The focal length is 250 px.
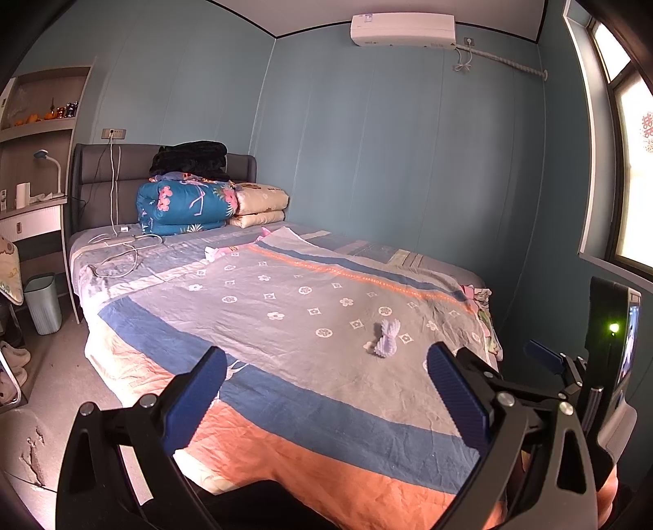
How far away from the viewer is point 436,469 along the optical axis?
0.921 ft

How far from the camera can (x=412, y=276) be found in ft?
3.472

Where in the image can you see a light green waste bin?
(42, 303)

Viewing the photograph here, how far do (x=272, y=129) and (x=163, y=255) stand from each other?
186.0 centimetres

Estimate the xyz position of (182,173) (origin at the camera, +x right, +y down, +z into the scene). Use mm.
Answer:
(-903, -651, 1286)

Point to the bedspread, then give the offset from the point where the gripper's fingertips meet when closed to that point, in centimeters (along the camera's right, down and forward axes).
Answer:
[285,309], offset (-12.3, 6.3, 61.2)

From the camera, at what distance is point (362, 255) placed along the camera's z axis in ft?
5.039

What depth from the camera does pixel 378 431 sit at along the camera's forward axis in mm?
364

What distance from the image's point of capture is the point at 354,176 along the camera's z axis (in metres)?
1.936

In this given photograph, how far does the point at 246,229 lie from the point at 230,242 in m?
0.395

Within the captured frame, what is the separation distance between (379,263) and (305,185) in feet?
4.445

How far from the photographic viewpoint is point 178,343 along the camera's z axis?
0.480 meters

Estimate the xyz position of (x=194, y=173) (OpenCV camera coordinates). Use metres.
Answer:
(-0.859, -0.671, 1.371)

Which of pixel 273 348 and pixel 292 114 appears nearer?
pixel 273 348

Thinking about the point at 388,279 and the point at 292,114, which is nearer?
the point at 388,279

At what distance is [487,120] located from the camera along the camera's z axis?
130.0 centimetres

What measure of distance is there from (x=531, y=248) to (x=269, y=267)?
5.643 feet

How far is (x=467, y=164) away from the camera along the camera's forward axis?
147.6cm

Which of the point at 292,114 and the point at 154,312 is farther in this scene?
the point at 292,114
